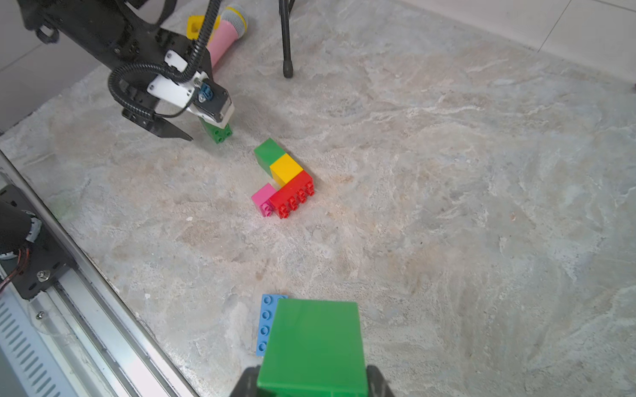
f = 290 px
Q: Estimate how far from the lens the point at x=411, y=85 is.
A: Approx. 51.0 centimetres.
Q: Estimate how far from the lens the point at x=290, y=263 is.
A: Approx. 37.0 centimetres.
Q: Estimate how far from the lens the point at x=389, y=280 is.
A: Approx. 35.3 centimetres.
Q: Estimate how far from the lens the point at x=207, y=239 is.
A: Approx. 39.2 centimetres.
Q: Estimate how far from the lens the point at x=564, y=325 is.
A: Approx. 32.1 centimetres.
